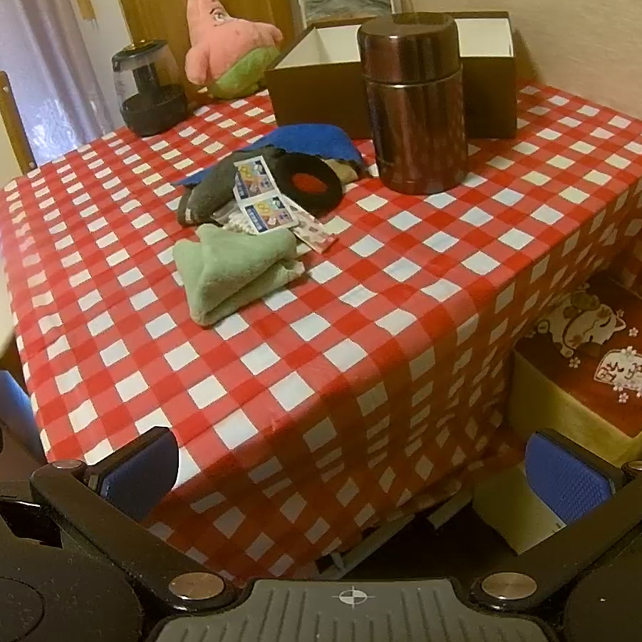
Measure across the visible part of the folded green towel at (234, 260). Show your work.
Real size ~ 12.0 cm
Endpoints: (183, 288), (290, 230)
Size in pixels = sqrt((290 - 183)**2 + (288 - 230)**2) = 122 px
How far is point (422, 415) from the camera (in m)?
0.562
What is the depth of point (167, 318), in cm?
51.7
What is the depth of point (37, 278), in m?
0.610
